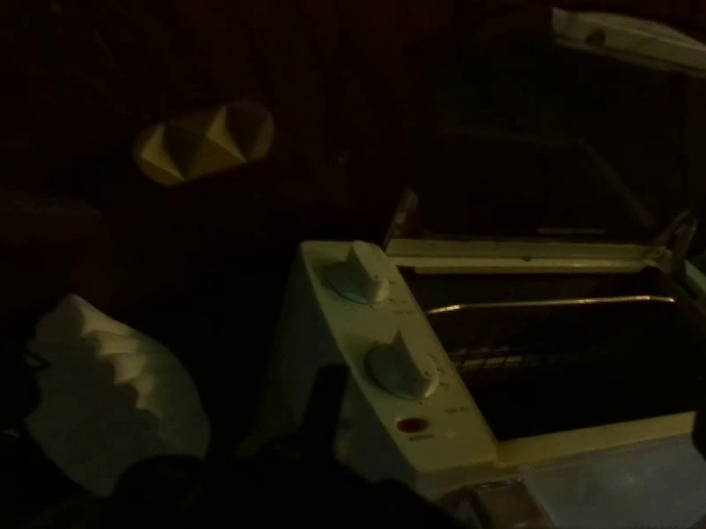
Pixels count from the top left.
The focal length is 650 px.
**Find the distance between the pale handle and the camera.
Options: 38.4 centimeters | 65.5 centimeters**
38.4 centimeters

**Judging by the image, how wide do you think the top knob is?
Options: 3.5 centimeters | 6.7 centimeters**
3.5 centimeters

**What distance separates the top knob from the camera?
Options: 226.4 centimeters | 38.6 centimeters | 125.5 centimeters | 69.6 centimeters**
38.6 centimeters

